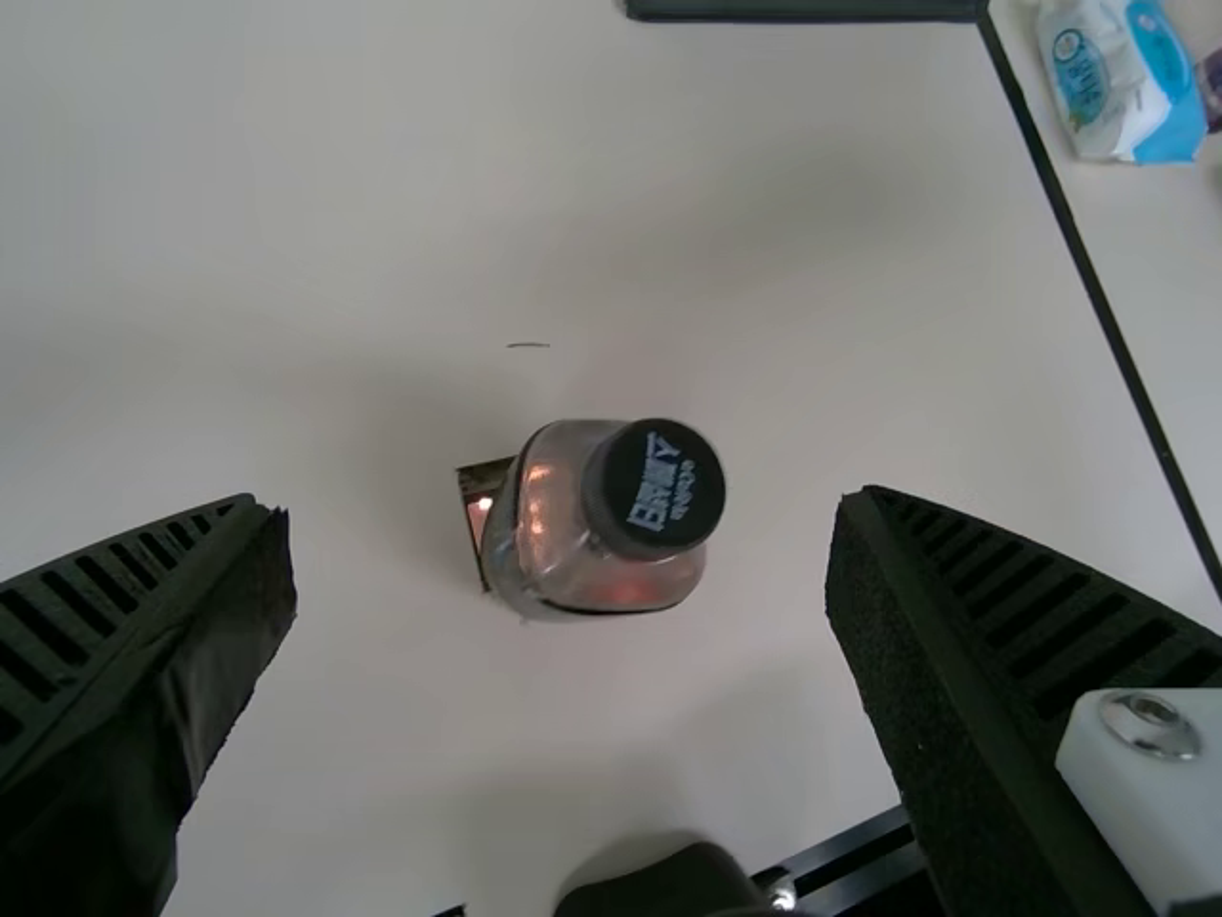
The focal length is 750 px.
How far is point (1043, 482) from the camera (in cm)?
46.0
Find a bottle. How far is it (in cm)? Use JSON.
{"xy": [604, 514], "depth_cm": 20.3}
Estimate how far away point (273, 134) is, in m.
0.372
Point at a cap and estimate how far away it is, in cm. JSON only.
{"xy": [652, 482], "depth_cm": 20.7}
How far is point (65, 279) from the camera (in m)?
0.327
